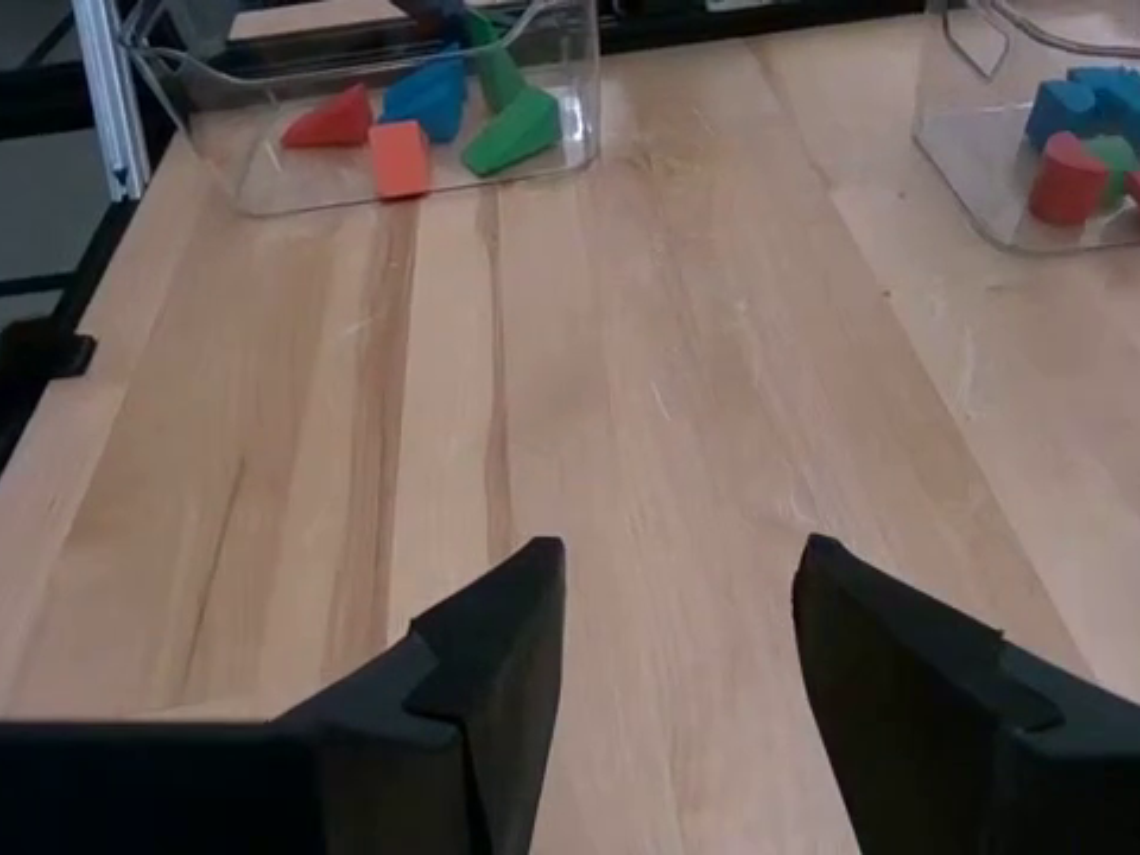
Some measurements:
### To move the red block near (1072, 176) closer to the middle of the picture, which way would it have to go, left or right? Return JSON.
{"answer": "left"}

### If the small green block near (1110, 150) were knocked straight sideways toward the closer of the photo's left and right edges, which edge would it head for, left or right? Return JSON.
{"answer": "right"}

